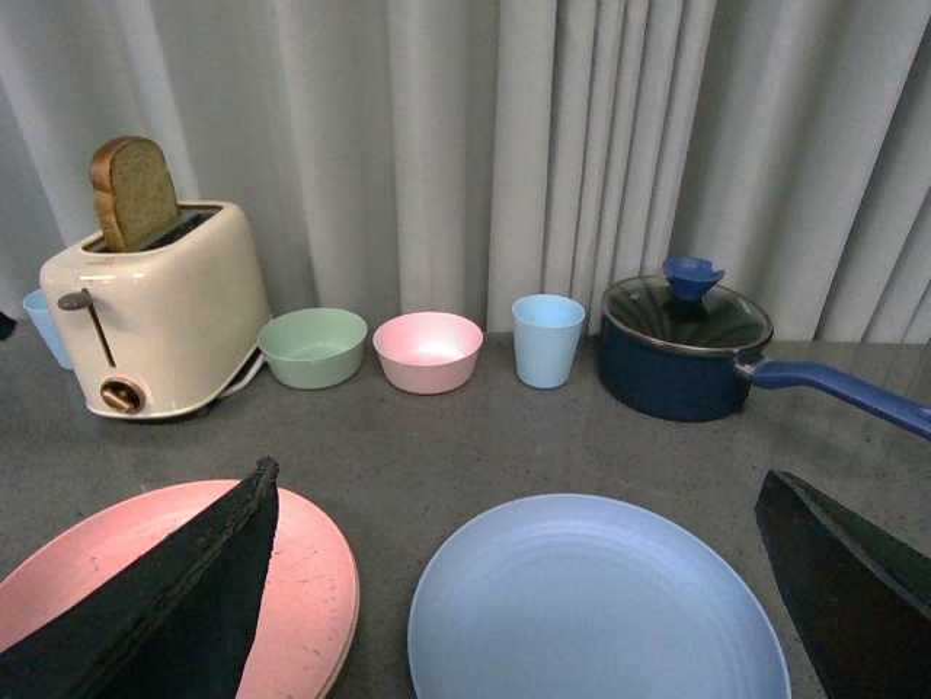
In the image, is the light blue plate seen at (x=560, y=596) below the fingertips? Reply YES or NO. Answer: YES
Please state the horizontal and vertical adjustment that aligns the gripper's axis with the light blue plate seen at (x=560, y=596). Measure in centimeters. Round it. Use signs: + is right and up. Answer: [6, -27]
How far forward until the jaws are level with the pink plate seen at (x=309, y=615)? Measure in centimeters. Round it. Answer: 16
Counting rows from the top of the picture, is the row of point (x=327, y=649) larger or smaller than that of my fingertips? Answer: larger
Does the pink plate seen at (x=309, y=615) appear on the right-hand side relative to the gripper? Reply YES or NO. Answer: NO
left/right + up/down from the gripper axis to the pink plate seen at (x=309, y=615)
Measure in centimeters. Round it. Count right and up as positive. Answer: [-11, -26]
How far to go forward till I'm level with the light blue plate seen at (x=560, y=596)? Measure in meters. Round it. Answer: 0.18
